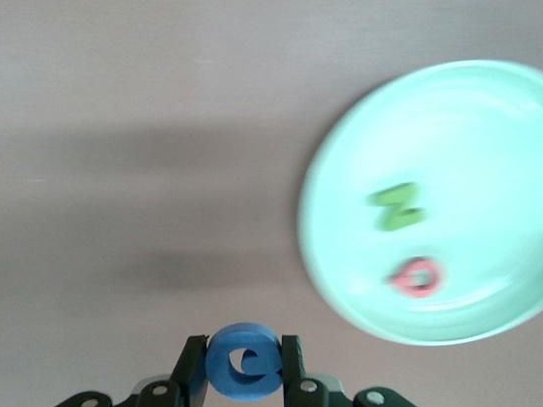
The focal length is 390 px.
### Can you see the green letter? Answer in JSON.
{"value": true}

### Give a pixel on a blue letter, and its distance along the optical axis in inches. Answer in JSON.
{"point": [243, 360], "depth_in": 5.8}

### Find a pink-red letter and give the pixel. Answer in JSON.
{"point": [415, 276]}

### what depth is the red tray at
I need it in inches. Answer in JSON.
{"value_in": null}

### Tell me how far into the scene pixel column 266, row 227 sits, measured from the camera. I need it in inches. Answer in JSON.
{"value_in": 11.2}

